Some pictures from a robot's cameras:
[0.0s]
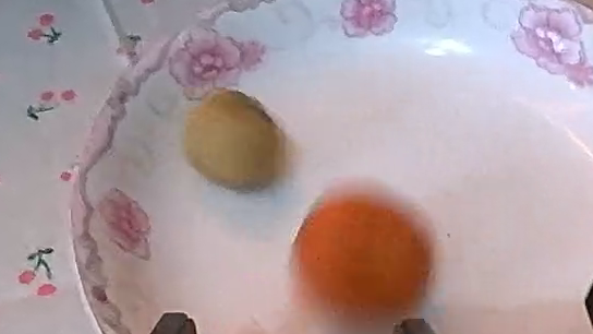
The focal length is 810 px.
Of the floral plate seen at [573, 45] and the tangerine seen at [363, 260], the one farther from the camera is the floral plate.
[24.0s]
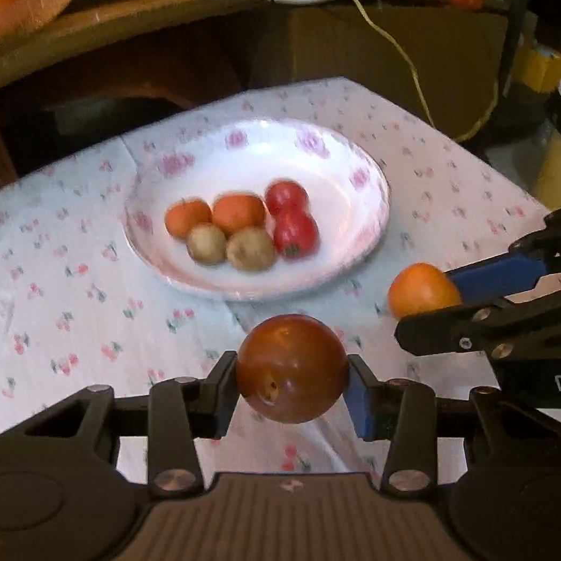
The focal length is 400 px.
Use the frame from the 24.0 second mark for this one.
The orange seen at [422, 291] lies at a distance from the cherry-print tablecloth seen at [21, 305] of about 260 mm.
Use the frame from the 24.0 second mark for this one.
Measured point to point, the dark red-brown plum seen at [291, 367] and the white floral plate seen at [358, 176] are 195 mm apart.
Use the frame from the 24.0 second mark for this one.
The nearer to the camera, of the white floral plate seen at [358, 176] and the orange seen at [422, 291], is the orange.
